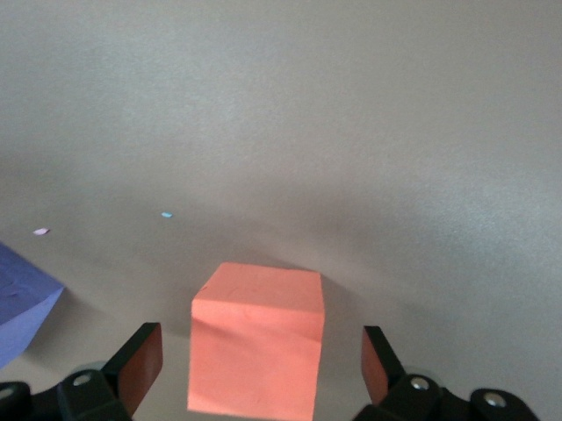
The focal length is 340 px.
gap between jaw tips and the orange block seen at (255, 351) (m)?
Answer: 0.005 meters
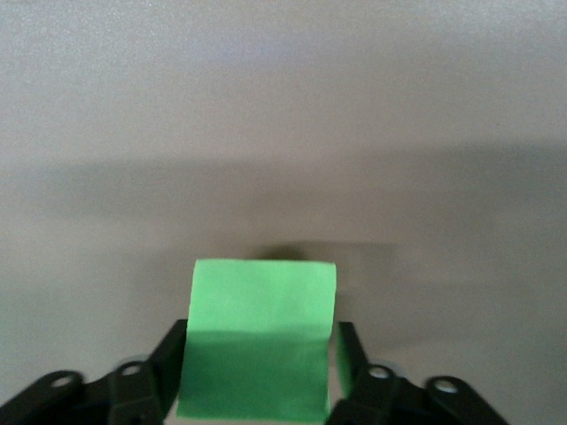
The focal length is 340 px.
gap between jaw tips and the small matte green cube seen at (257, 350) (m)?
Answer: 0.034 meters
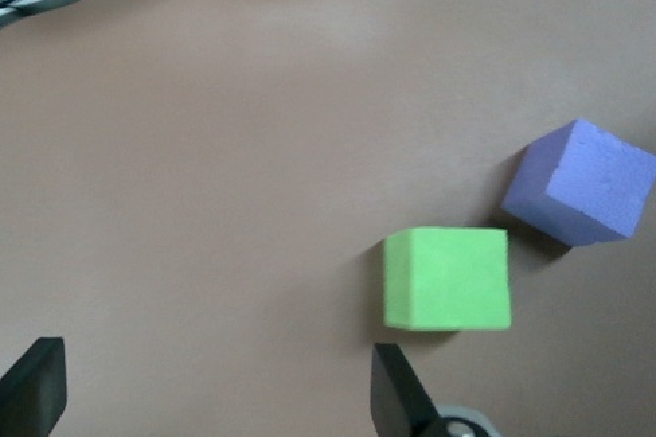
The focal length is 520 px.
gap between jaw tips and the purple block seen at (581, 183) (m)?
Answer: 0.282 meters
